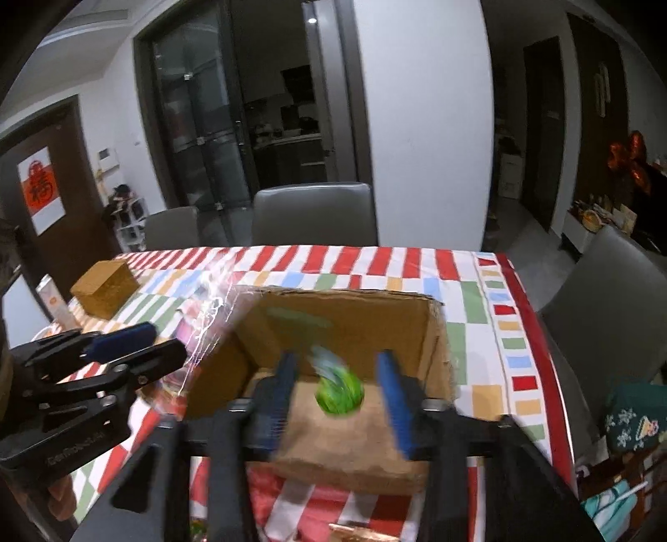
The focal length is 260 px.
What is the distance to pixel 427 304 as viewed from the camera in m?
0.211

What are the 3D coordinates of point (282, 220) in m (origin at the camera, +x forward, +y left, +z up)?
(0.714, 0.158, 0.192)

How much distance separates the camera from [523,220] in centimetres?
217.0

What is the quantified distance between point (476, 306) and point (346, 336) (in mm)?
264

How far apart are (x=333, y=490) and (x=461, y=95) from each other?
52.99 inches

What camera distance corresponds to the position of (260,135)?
321.6 centimetres

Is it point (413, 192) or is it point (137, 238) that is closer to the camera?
point (413, 192)

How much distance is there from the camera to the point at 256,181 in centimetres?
147.4

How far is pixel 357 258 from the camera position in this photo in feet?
1.789

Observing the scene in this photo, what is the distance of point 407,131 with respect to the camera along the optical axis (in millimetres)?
998

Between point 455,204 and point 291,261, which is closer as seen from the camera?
point 291,261

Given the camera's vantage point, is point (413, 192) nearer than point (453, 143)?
No

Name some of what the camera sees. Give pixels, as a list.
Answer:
- blurred green wrapped snack (340,392)
- patterned dark bag (638,417)

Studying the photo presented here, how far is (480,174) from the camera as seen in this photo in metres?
1.021

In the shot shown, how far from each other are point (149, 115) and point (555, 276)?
3270 millimetres

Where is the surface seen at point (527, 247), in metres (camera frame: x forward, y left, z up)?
(1.784, -1.672, 0.354)

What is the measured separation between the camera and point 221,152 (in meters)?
1.389

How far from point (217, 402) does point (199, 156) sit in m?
1.766
